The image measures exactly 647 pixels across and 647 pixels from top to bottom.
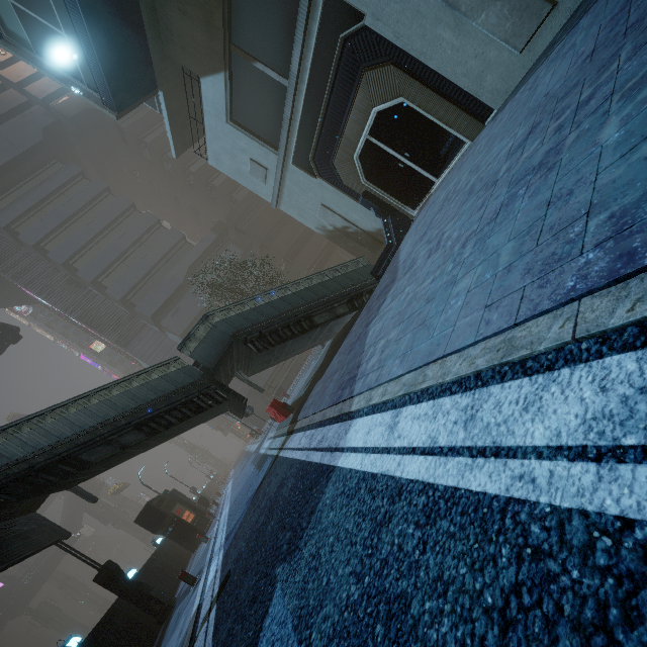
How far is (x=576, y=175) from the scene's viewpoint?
2592 millimetres

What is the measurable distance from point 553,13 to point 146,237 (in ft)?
110

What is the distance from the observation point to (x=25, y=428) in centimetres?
783

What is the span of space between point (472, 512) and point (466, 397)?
0.87 m

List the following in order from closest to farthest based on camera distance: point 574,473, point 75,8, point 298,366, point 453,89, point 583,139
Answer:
point 574,473 < point 583,139 < point 453,89 < point 75,8 < point 298,366

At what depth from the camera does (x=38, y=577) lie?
50969 millimetres

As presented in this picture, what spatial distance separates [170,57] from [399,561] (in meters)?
17.4

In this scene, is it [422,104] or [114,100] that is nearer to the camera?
[422,104]

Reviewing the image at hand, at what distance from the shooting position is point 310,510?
13.2ft

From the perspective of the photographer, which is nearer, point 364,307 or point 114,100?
point 364,307

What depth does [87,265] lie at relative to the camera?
29.3 meters

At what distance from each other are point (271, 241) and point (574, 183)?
35.2 m

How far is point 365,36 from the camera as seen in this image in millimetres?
9148

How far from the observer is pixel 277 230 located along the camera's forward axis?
36562 mm

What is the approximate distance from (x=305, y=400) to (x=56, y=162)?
38520mm

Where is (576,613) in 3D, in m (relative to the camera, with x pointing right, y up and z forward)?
(0.81, -0.92, 1.03)

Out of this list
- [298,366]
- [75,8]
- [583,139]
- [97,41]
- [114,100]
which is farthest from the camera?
[298,366]

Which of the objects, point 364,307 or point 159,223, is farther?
point 159,223

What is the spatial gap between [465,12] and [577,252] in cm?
919

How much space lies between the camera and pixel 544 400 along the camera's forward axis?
1.65 m

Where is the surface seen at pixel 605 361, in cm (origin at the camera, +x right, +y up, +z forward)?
(130, -17, 149)

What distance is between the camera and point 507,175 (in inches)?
172

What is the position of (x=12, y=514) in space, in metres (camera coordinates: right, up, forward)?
(-9.69, -5.94, 10.09)
